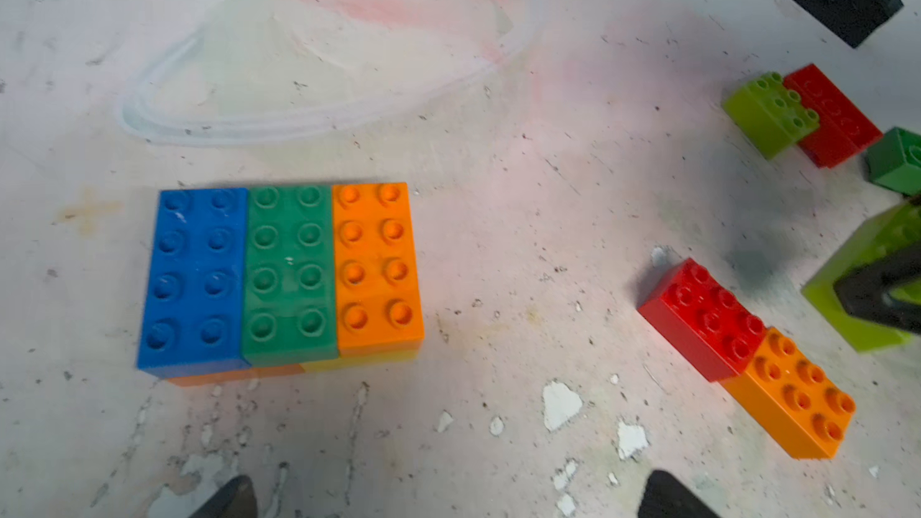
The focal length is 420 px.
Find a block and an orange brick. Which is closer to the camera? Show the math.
Block: pixel (696, 314), depth ≈ 20.0 cm
Orange brick: pixel (378, 301), depth ≈ 15.8 cm
Comparison: 15.8 < 20.0
Closer: orange brick
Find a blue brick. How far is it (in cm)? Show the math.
Position in the image: (196, 273)
Edge pixels: (191, 190), (193, 375)
Apparent size = √((193 - 191)² + (375 - 190)²) = 185 px
Physical size ≈ 6.5 cm
Depth = focal length × physical size / apparent size = 420 × 6.5 / 185 = 14.8 cm
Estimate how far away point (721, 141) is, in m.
0.277
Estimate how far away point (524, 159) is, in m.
0.244
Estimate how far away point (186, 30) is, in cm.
24.2
